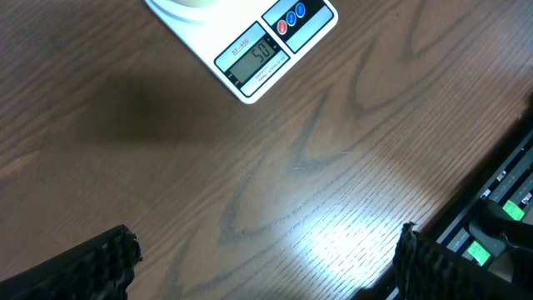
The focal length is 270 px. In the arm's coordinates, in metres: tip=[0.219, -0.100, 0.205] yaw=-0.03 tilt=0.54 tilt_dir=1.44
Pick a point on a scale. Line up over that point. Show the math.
Scale: pixel (251, 37)
Going straight down, the gripper lands at: (256, 195)
Offset right in the picture ~ -0.009 m
Offset up in the picture ~ 0.174 m
Picture right, in the arm's axes = (cos(yaw), sin(yaw)) = (cos(-0.03), sin(-0.03)) = (1.000, -0.030)
Picture up, in the arm's axes = (-sin(yaw), cos(yaw)) = (0.030, 1.000)
Move = offset right * picture right + offset up * picture up = -0.009 * (1.000, -0.030) + 0.174 * (0.030, 1.000) = (-0.004, 0.174) m
Goal = tip + move = (0.219, -0.100) + (-0.004, 0.174) = (0.215, 0.074) m
Length of the move = sqrt((-0.004)**2 + 0.174**2) = 0.174 m
Lined up to begin with (within 0.02 m)? 0.174 >= 0.02, so no
